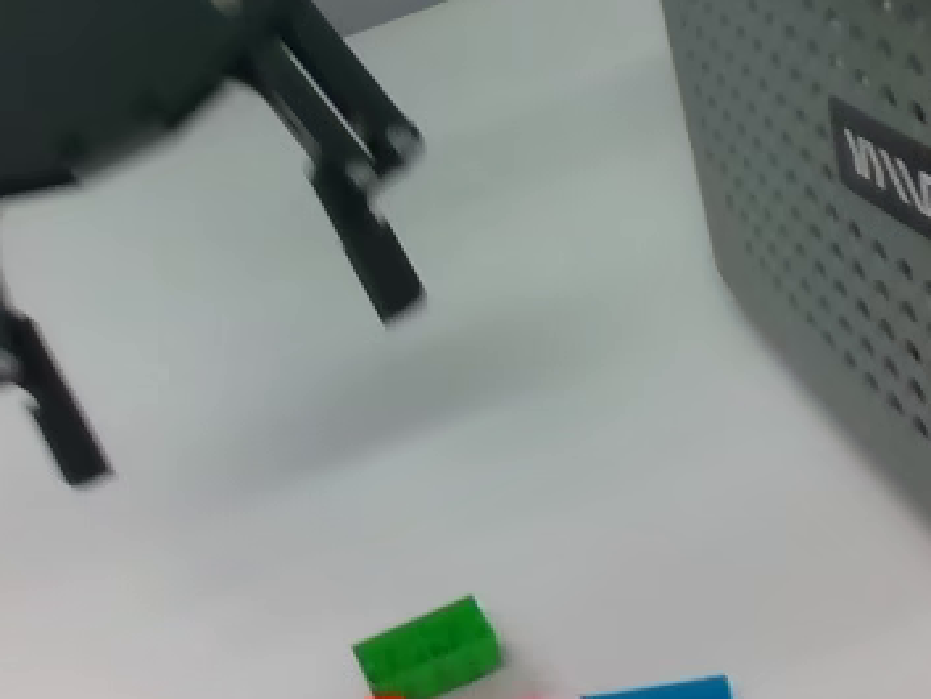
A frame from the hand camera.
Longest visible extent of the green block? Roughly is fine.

Approx. 31 mm

